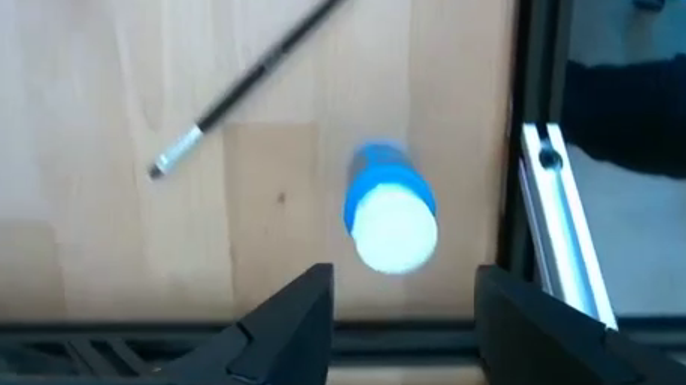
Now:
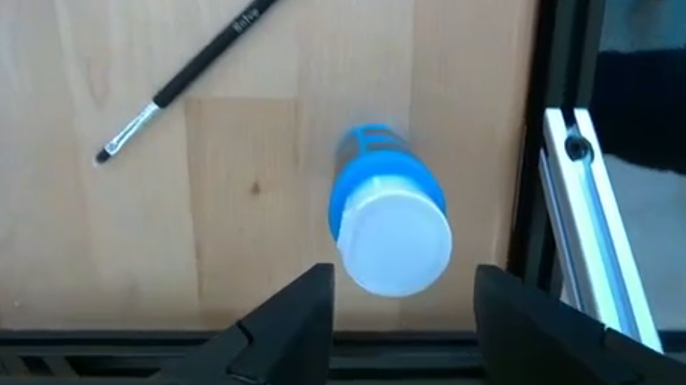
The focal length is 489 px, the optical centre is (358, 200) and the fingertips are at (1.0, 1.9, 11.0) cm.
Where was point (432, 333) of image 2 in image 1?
[433, 319]
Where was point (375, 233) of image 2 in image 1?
[378, 233]
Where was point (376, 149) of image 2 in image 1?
[380, 162]
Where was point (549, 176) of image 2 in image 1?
[527, 183]
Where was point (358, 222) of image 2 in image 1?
[365, 224]
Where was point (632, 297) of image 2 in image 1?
[594, 286]
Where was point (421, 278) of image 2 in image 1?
[415, 269]
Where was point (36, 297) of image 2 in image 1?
[97, 291]
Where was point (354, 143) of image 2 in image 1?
[362, 158]
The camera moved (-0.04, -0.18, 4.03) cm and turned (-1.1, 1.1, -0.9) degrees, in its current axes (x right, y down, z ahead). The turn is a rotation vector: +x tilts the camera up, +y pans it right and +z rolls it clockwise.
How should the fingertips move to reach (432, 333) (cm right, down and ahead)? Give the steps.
Match in image 1: (433, 319)
Lens distortion: small
Without the rotation = (433, 319) rotated by (1.1, -1.1, 0.9) degrees = (421, 310)
Shift in y = 310 - 333 = -23 px
Pixels from centre = 310 - 200 = 110 px
Depth = (focal length · move down - pixels from centre · move ahead) / shift = (489 · (-0.18) - 110 · 4.03) / (-23) = (-88.02 - 443.3) / (-23) = -531.32 / (-23) = 23.1 cm
Right of the camera = (x - centre x) · depth / focal length = (432 - 358) · 23.1 / 489 = 3.5 cm
Down from the camera = (y - centre y) · depth / focal length = (333 - 200) · 23.1 / 489 = 6.3 cm
From the fingertips = (right, down, depth) - fingertips = (3.5, 6.3, 23.1) - (1.0, 1.9, 11.0) = (2.5, 4.4, 12.1) cm
Between the fingers? no
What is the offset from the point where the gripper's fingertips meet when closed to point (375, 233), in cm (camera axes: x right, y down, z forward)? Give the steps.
Match in image 1: (378, 233)
Lens distortion: small
Without the rotation = (378, 233) rotated by (1.1, -1.1, 0.9) degrees = (368, 224)
Shift in y = 224 - 233 = -9 px, too small to triangulate
Estimated depth ≈ 11.4 cm
Right of the camera = (x - centre x) · depth / focal length = (375 - 358) · 11.4 / 489 = 0.4 cm
Down from the camera = (y - centre y) · depth / focal length = (233 - 200) · 11.4 / 489 = 0.8 cm
From the fingertips = (right, down, depth) - fingertips = (0.4, 0.8, 11.4) - (1.0, 1.9, 11.0) = (-0.6, -1.1, 0.4) cm
Between the fingers? maybe
